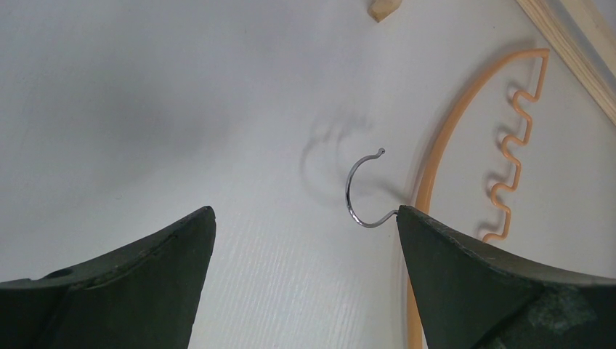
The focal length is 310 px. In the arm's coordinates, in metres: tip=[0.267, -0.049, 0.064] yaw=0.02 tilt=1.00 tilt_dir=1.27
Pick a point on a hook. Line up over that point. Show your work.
Hook: pixel (349, 193)
Going straight down, the gripper lands at: (267, 206)
Error right in the image ≈ 0.062 m
Error up in the image ≈ 0.008 m
Image right, in the arm's axes = (cos(yaw), sin(yaw)) = (cos(0.02), sin(0.02)) = (1.000, 0.020)
Image up, in the arm's axes = (-sin(yaw), cos(yaw)) = (-0.020, 1.000)
Move = error right · image right + error up · image up = 0.062 · (1.000, 0.020) + 0.008 · (-0.020, 1.000) = (0.062, 0.009) m
New position = tip + move = (0.267, -0.049) + (0.062, 0.009) = (0.329, -0.040) m
Distance to move = √(0.062² + 0.009²) = 0.063 m
Lined up to begin with (within 0.02 m)? 0.063 ≥ 0.02, so no
